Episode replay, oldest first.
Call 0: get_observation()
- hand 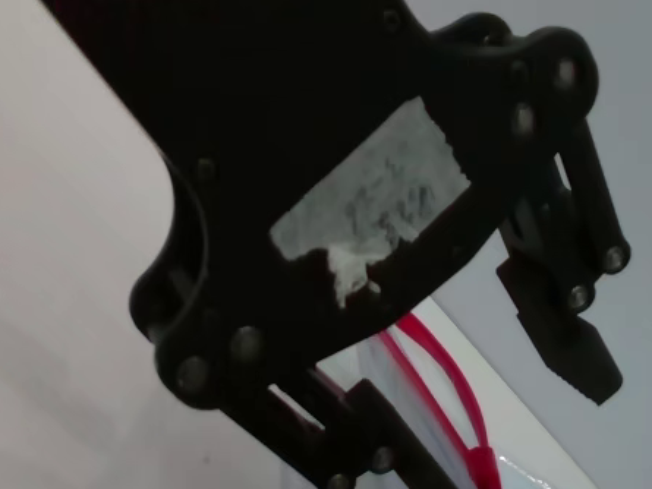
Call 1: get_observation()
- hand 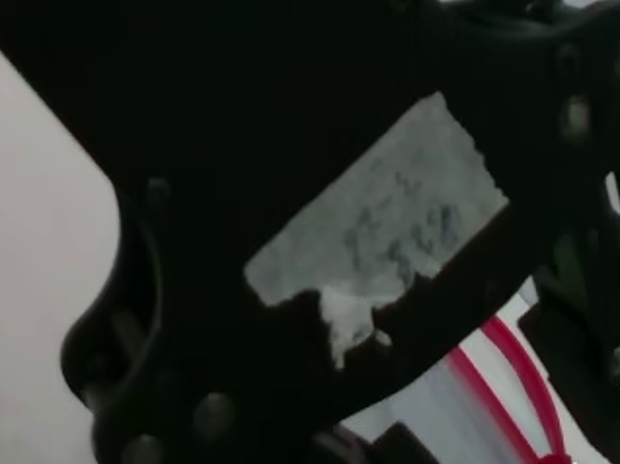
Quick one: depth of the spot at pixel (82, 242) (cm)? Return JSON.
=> {"estimate_cm": 41.1}
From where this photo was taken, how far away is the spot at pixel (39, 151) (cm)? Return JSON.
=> {"estimate_cm": 43.5}
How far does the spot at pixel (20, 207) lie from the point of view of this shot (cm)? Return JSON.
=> {"estimate_cm": 40.9}
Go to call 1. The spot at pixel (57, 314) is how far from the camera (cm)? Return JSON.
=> {"estimate_cm": 38.2}
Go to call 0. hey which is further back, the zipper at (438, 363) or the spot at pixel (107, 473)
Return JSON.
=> {"estimate": "zipper at (438, 363)"}
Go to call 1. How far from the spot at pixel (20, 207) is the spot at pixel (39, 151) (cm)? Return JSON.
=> {"estimate_cm": 3.4}
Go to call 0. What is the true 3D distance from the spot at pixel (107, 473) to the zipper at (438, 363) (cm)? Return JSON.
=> {"estimate_cm": 21.0}
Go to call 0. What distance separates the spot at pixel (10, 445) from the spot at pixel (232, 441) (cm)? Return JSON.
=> {"estimate_cm": 8.9}
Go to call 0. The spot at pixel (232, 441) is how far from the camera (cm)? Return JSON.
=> {"estimate_cm": 36.4}
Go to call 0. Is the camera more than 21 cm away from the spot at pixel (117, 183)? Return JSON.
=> {"estimate": true}
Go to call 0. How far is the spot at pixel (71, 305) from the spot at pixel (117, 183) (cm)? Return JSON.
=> {"estimate_cm": 9.6}
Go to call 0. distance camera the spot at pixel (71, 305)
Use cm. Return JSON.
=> {"estimate_cm": 37.5}
